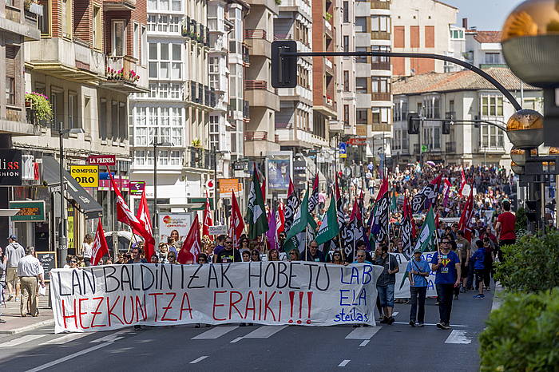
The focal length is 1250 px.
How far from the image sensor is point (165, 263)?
22953 mm

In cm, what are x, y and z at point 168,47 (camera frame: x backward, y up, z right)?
(-5662, 628, -505)

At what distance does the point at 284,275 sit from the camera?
22.3 meters

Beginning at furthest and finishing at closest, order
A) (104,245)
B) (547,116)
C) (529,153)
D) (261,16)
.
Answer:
(261,16)
(104,245)
(529,153)
(547,116)

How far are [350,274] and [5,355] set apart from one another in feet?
21.7

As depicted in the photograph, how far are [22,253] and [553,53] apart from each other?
24520mm

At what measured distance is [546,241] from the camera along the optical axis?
11523 millimetres

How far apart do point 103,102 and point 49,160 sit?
7.32 meters

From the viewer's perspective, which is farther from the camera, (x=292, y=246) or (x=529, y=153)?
(x=292, y=246)

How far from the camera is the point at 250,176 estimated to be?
71875 mm

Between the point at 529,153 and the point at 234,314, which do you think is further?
the point at 234,314

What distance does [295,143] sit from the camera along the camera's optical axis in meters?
78.4

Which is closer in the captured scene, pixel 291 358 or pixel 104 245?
pixel 291 358

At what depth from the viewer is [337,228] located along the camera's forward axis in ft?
81.3

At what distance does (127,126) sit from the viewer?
160ft

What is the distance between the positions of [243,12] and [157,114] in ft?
50.3

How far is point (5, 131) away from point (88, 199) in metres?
4.82

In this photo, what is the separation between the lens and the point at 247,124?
73.1 meters

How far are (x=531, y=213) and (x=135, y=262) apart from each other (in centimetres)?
733

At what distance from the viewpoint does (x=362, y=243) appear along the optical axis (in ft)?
77.6

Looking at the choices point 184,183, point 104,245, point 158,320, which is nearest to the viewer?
point 158,320

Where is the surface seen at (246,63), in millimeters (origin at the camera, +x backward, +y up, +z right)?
(-70750, 6940, -1876)

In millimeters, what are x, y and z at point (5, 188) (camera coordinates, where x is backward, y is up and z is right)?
(-35094, -78, -7681)
